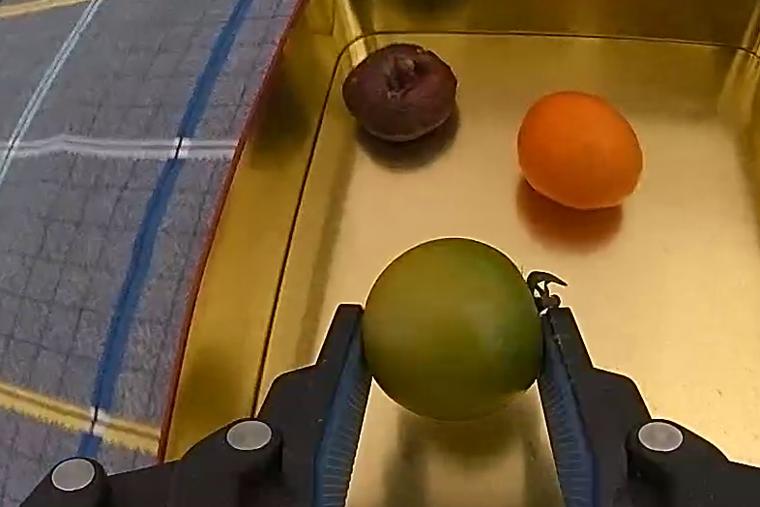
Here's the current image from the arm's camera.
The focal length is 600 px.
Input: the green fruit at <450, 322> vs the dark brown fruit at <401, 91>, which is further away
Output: The dark brown fruit.
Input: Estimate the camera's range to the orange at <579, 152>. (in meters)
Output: Approximately 0.167 meters.
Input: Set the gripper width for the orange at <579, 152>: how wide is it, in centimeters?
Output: Approximately 3.8 centimeters.
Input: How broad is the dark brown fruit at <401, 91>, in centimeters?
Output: Approximately 3.6 centimeters.
